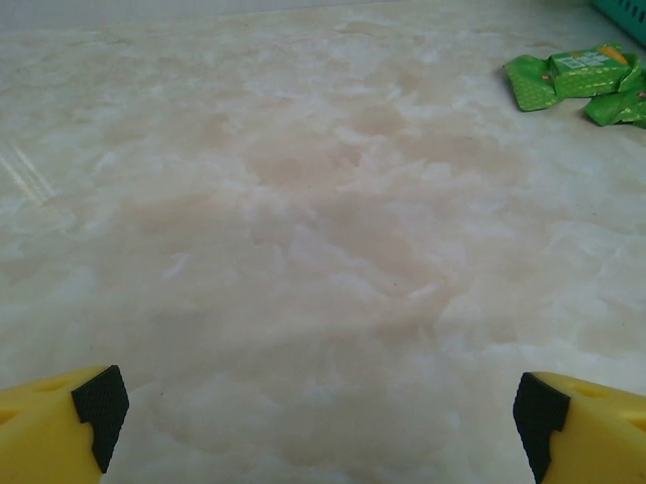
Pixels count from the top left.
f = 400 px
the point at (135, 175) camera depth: 24.0 centimetres
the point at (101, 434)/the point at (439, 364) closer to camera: the point at (101, 434)
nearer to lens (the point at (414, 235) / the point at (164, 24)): the point at (414, 235)
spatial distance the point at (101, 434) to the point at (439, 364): 12.2 centimetres
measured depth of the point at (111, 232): 21.2 centimetres
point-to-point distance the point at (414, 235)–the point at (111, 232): 16.0 centimetres
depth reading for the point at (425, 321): 17.3 centimetres
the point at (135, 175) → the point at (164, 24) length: 22.3 centimetres
